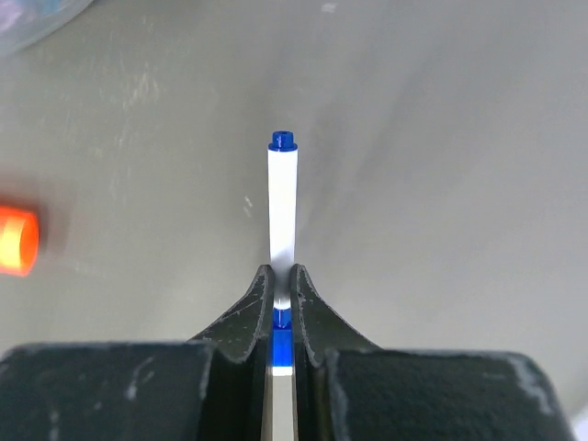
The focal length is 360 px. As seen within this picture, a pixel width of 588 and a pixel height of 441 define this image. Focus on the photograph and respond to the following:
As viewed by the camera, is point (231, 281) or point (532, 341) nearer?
point (231, 281)

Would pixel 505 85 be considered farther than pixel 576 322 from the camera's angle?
No

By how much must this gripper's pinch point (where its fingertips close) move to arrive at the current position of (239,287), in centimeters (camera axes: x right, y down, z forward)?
(-2.4, 1.3, 3.6)

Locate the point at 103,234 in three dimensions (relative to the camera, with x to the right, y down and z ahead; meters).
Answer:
(-0.085, 0.005, 0.160)

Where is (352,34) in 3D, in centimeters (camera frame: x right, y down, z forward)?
(2.2, -7.2, 13.6)

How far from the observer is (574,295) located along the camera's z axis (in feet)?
0.749

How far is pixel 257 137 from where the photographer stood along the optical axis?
0.150m

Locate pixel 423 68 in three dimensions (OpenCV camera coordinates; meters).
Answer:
(0.053, -0.063, 0.146)

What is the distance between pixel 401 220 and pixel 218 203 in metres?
0.090

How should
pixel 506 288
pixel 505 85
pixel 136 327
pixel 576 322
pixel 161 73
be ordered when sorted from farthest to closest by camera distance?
1. pixel 576 322
2. pixel 506 288
3. pixel 136 327
4. pixel 505 85
5. pixel 161 73

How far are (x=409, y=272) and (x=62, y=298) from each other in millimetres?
178

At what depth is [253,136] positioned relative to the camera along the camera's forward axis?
149 millimetres

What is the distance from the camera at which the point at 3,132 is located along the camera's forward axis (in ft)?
0.441

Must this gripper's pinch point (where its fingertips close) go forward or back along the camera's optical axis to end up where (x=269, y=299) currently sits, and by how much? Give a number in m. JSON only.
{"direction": "back", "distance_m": 0.043}

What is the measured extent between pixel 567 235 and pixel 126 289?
0.241m

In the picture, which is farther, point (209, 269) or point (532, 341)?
point (532, 341)

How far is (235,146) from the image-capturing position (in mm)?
150

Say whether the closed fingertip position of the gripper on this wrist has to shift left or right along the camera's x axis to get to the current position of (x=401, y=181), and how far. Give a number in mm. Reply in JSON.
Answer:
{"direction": "right", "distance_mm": 54}

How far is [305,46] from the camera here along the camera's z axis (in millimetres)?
136

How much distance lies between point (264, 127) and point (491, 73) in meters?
0.099

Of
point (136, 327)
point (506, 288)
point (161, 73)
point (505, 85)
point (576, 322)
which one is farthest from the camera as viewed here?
point (576, 322)

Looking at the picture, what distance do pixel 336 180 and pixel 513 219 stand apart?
0.102 meters

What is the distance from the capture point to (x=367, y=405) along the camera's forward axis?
0.031 meters

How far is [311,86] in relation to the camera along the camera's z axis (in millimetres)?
143

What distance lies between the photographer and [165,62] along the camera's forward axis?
0.431 ft

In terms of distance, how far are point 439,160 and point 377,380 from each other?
0.154 metres

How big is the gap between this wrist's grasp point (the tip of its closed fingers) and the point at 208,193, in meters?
0.049
